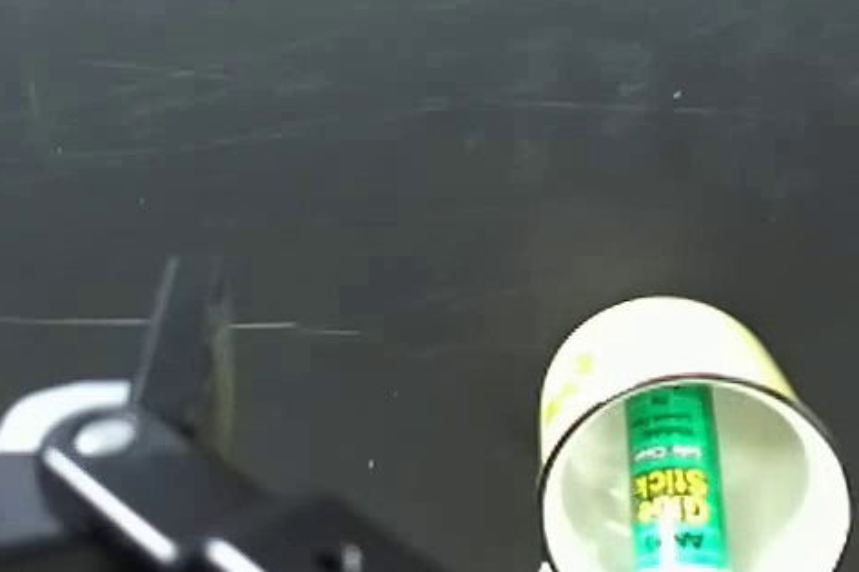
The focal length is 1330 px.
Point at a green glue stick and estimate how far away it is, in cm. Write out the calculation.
Location: (681, 565)
Endpoints: (631, 495), (720, 490)
Span in pixels = sqrt((720 - 631)^2 + (495 - 490)^2) = 89 px
Actual span ≈ 2.7 cm
Distance = focal length * actual span / span in pixels = 1330 * 2.7 / 89 = 40.3 cm
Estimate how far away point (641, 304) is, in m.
0.471
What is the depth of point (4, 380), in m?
0.519
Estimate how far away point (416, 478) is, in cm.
51.1
